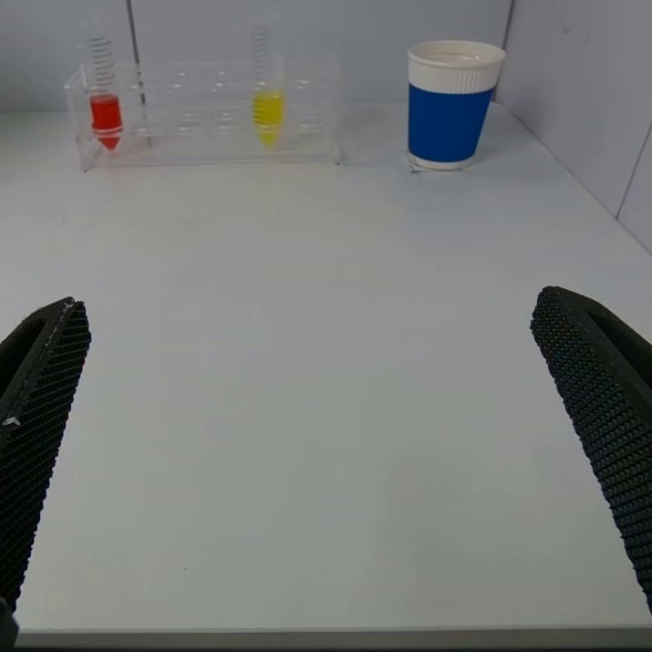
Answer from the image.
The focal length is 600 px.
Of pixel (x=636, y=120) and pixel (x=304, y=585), pixel (x=304, y=585) is lower.
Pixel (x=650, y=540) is 5 inches above the tabletop.
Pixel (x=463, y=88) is 3 inches above the tabletop.
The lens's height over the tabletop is 9 inches.
